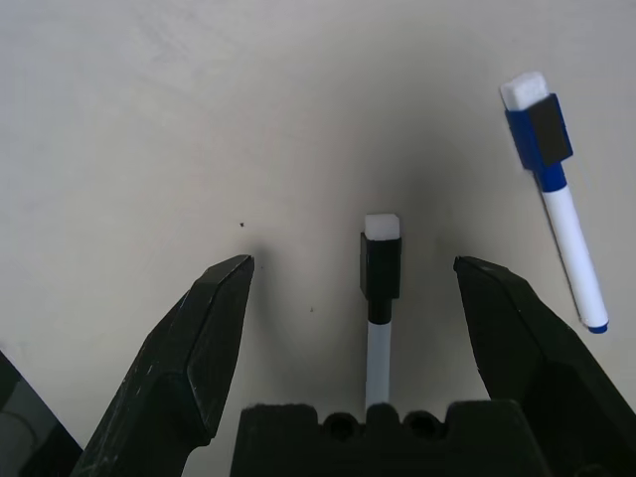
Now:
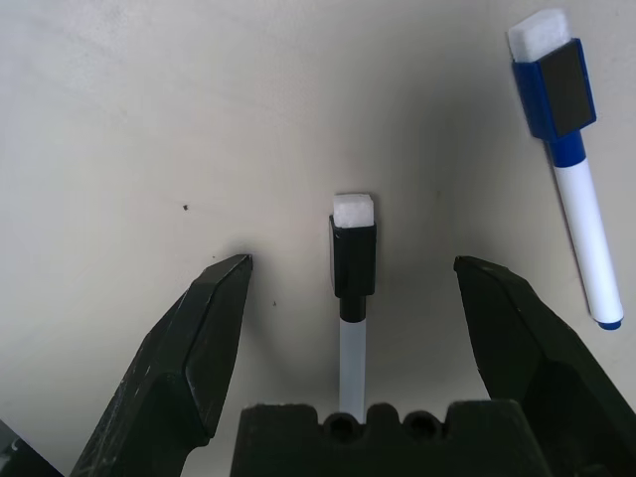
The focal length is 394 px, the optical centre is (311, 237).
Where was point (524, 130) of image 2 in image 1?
[517, 164]
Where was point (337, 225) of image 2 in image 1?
[369, 238]
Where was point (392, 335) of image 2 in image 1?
[411, 337]
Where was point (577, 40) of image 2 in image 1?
[554, 94]
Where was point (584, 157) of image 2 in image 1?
[566, 184]
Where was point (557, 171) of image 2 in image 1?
[545, 195]
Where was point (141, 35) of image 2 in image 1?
[221, 88]
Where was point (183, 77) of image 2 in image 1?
[251, 119]
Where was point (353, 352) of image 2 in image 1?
[378, 352]
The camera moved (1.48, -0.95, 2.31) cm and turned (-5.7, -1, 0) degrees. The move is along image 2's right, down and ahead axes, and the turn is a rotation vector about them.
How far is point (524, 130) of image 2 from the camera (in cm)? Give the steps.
Same point in image 1: (517, 164)
Lens distortion: small
Without the rotation = (517, 164) rotated by (5.7, 1, 0) degrees = (531, 122)
Shift in y = 122 − 130 = -8 px, too small to triangulate
Depth by eye ≈ 11.1 cm
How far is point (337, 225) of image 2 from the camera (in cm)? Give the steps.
Same point in image 1: (369, 238)
Lens distortion: small
Without the rotation = (369, 238) rotated by (5.7, 1, 0) degrees = (376, 199)
Shift in x = 376 − 337 = 39 px
Pixels from centre = 376 − 311 = 65 px
Depth = (focal length × move right − pixels from centre × move ahead) / shift = (394 × 1.48 − 65 × 2.31) / 39 = (583.12 − 150.15) / 39 = 432.97 / 39 = 11.1 cm
